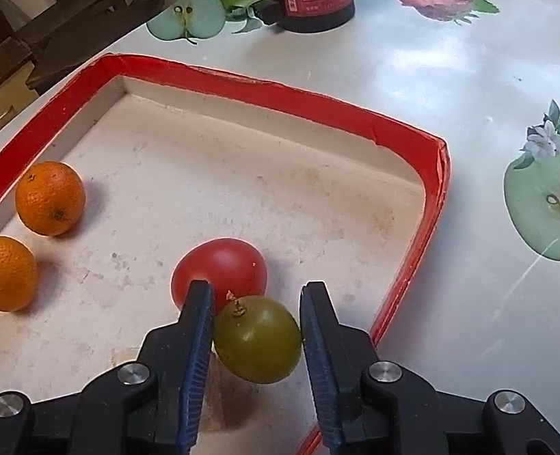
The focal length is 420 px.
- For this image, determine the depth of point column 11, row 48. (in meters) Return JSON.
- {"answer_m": 1.405}
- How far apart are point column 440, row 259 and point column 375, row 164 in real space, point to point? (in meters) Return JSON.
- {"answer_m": 0.049}
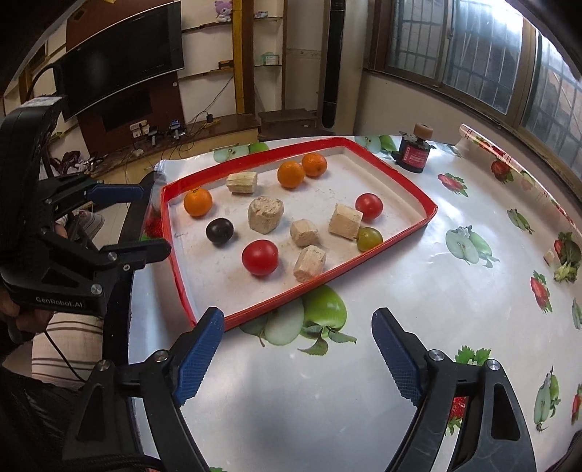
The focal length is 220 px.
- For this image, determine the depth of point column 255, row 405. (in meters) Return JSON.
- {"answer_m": 0.133}
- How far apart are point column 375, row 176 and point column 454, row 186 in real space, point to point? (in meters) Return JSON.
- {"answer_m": 0.186}
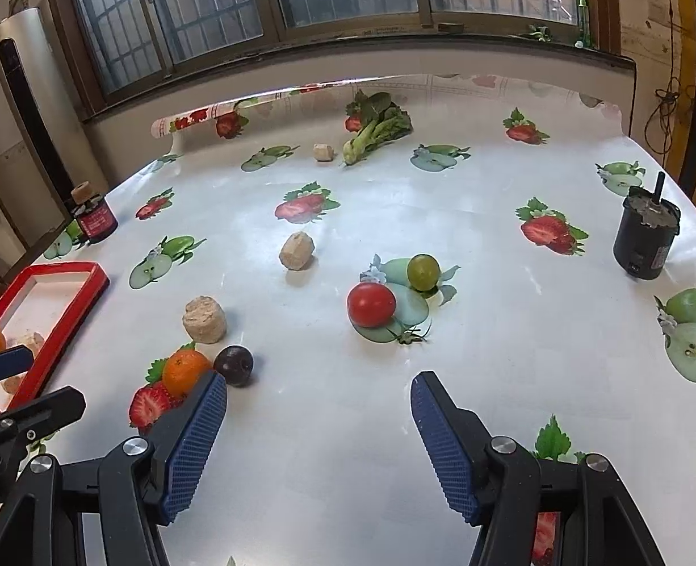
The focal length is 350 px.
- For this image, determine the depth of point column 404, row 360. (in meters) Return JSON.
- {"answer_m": 0.224}
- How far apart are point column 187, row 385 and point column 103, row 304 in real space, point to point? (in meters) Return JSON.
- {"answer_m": 0.204}
